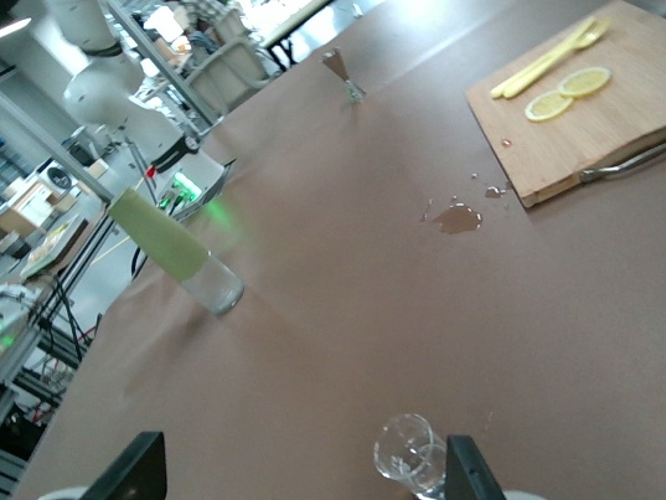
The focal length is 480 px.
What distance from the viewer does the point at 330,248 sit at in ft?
2.329

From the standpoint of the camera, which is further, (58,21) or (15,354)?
(15,354)

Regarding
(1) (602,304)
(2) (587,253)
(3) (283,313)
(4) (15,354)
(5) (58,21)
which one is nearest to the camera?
(1) (602,304)

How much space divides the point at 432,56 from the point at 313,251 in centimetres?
55.1

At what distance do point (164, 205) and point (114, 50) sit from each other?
0.374 meters

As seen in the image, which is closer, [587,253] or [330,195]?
[587,253]

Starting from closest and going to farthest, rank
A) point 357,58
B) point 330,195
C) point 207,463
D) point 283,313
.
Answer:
point 207,463, point 283,313, point 330,195, point 357,58

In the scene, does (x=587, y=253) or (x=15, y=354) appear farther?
(x=15, y=354)

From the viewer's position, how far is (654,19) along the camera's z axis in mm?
592

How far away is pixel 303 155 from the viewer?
3.487ft

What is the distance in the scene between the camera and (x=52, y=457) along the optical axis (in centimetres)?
78.1

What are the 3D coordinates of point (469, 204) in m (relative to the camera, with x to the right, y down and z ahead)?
(0.167, -0.056, 0.585)

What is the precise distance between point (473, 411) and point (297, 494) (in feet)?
0.598

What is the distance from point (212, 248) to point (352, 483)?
680 millimetres

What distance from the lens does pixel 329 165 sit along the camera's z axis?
3.068 feet

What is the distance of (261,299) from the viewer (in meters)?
0.732

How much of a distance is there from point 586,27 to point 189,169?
936 millimetres

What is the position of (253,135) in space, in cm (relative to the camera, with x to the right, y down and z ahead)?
(-23.6, -33.9, 144.9)

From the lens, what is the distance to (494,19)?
953 mm

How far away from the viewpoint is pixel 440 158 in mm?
703

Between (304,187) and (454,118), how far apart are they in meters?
0.313

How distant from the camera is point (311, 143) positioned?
42.83 inches

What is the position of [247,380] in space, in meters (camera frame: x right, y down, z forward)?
(-0.109, 0.166, 0.607)
